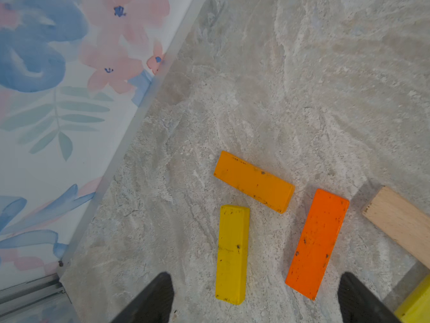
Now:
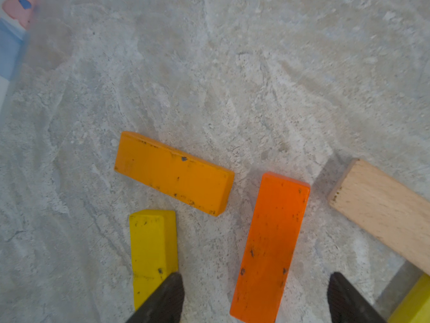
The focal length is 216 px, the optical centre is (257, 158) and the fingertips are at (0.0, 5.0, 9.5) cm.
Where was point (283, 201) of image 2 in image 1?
[330, 208]
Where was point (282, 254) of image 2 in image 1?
[326, 244]
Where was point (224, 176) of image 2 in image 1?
[290, 187]
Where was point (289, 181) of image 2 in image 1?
[335, 195]
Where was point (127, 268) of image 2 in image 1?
[210, 244]
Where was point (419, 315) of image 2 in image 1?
[422, 297]
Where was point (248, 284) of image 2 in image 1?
[300, 262]
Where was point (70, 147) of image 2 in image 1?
[179, 157]
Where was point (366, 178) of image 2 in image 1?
[389, 199]
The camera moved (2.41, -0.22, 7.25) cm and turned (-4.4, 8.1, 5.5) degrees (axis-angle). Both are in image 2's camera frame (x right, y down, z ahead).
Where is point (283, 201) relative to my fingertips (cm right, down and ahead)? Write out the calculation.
In image 1: (330, 208)
Lens distortion: small
Corrected for the turn = (330, 208) rotated by (4.4, -8.1, -5.5) degrees = (300, 184)
Shift in x = 300 − 283 = 17 px
Pixels from centre = 300 − 257 = 43 px
Depth = (focal length × move right − pixels from centre × move ahead) / shift = (216 × 2.41 − 43 × 7.25) / 17 = (520.56 − 311.75) / 17 = 208.81 / 17 = 12.3 cm
Right of the camera = (x − centre x) × depth / focal length = (283 − 257) × 12.3 / 216 = 1.5 cm
Down from the camera = (y − centre y) × depth / focal length = (201 − 158) × 12.3 / 216 = 2.4 cm
Offset = (right, down, depth) − fingertips = (1.5, 2.4, 12.3) − (0.0, 5.0, 9.5) = (1.5, -2.6, 2.8) cm
If I closed now, would that point be between the fingertips? no
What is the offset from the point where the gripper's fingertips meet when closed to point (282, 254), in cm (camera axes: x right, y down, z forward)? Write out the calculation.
In image 1: (326, 244)
Lens distortion: small
Corrected for the turn = (326, 244) rotated by (4.4, -8.1, -5.5) degrees = (299, 218)
Shift in y = 218 − 254 = -36 px
Pixels from centre = 218 − 158 = 60 px
Depth = (focal length × move down − pixels from centre × move ahead) / shift = (216 × (-0.22) − 60 × 7.25) / (-36) = (-47.52 − 435) / (-36) = -482.52 / (-36) = 13.4 cm
Right of the camera ≈ 1.6 cm
Down from the camera ≈ 5.6 cm
Offset = (right, down, depth) − fingertips = (1.6, 5.6, 13.4) − (0.0, 5.0, 9.5) = (1.6, 0.6, 3.9) cm
If I closed now, would that point be between the fingertips? no
